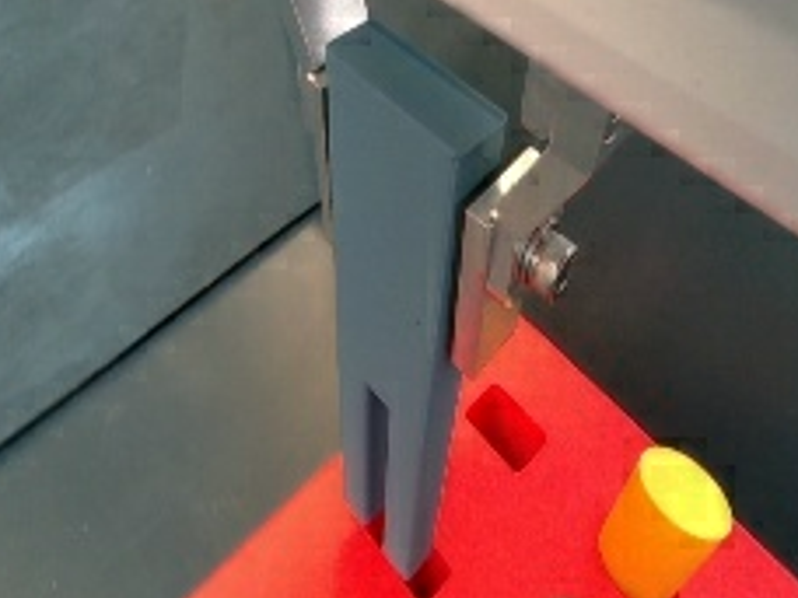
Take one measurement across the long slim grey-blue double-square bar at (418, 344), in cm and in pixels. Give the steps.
Actual span: about 15.1 cm
Edge pixels: (418, 54), (418, 564)
Span in pixels = 564 - 54 = 510 px
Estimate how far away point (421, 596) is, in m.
0.260
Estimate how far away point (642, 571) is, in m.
0.219
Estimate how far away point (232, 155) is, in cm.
38.6
